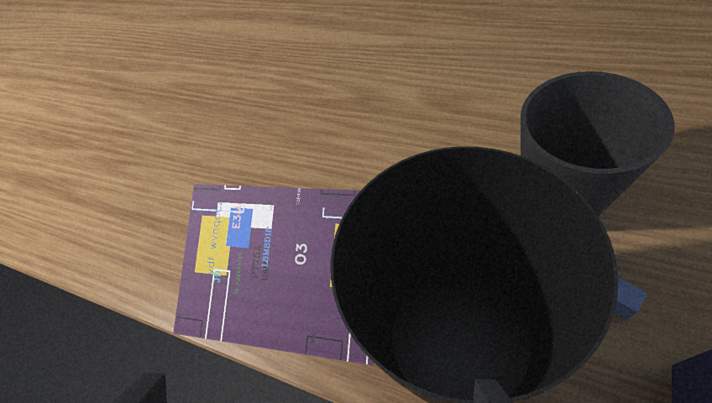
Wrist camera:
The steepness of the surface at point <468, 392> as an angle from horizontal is 0 deg.
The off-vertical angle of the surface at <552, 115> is 8 deg.
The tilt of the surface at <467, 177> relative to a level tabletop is 88 deg.
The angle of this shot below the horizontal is 56 deg.
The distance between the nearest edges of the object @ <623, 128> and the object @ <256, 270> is 3.6 inches.
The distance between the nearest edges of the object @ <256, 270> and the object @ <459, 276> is 0.4 inches.
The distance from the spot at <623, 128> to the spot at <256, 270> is 10.4 inches.
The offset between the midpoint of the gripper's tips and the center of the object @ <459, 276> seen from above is 2.7 inches.
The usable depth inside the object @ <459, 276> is 5.1 inches.
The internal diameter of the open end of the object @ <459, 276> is 3.9 inches.
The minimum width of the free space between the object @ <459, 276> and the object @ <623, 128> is 1.7 inches.
